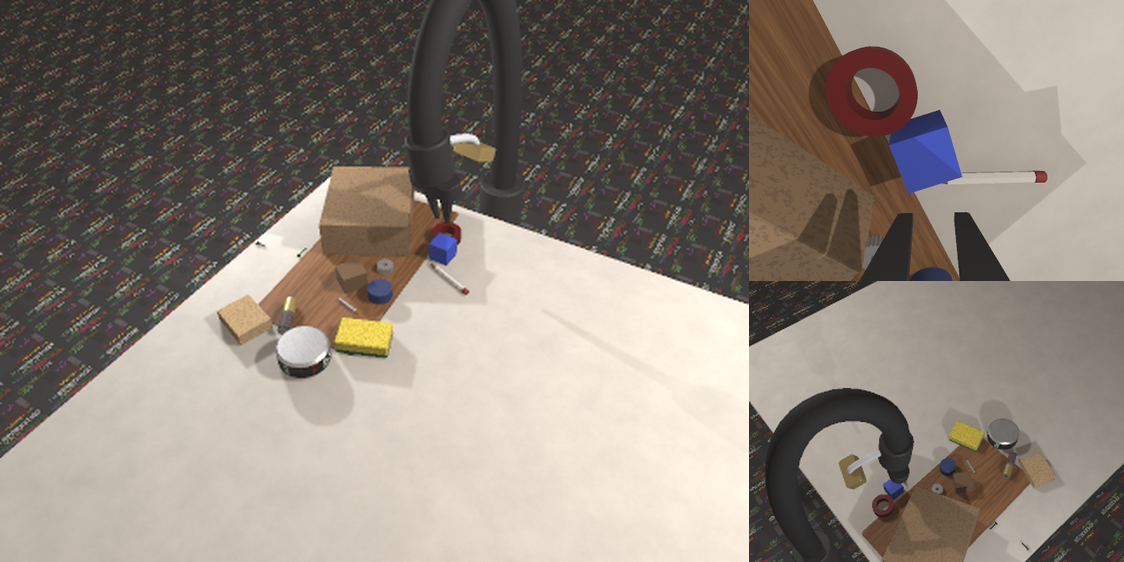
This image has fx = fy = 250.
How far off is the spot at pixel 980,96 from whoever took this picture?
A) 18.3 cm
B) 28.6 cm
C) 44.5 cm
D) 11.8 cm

A) 18.3 cm

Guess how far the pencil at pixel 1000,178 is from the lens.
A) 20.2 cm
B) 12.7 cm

A) 20.2 cm

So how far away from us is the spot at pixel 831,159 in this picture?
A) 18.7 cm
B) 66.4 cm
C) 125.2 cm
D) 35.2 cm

A) 18.7 cm

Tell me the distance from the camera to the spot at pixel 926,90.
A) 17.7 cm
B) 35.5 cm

A) 17.7 cm

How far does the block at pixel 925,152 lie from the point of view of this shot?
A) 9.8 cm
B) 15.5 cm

B) 15.5 cm

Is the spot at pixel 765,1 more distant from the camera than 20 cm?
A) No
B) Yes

A) No

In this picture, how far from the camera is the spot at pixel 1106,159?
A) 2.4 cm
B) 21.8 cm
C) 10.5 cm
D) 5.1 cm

B) 21.8 cm

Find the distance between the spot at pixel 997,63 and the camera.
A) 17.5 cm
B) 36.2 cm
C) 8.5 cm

A) 17.5 cm

